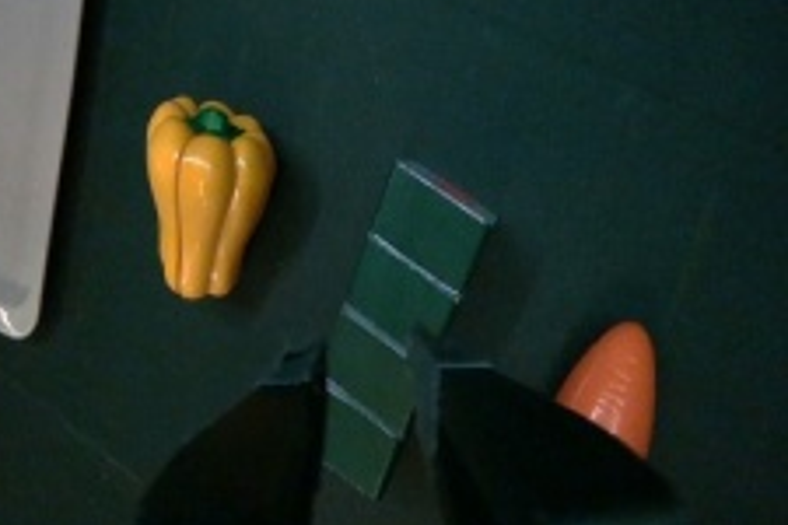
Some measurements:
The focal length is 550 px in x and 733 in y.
More than 0.02 m wide: is that true of the yellow toy bell pepper? Write 1 for yes and 0 for no.
1

Range to the yellow toy bell pepper?
0.202 m

